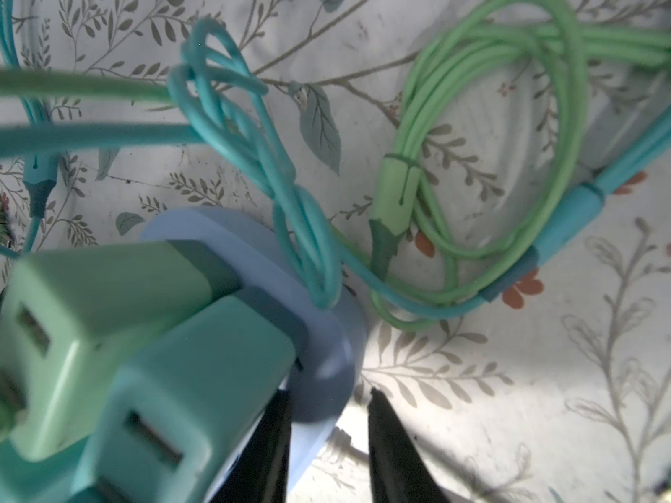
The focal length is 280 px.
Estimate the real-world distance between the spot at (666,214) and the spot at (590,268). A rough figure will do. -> 2cm
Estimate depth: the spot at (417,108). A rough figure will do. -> 9cm
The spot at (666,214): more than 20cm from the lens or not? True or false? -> False
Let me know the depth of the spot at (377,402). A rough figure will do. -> 9cm
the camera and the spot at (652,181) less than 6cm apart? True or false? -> False
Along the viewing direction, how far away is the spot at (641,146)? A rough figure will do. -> 8cm
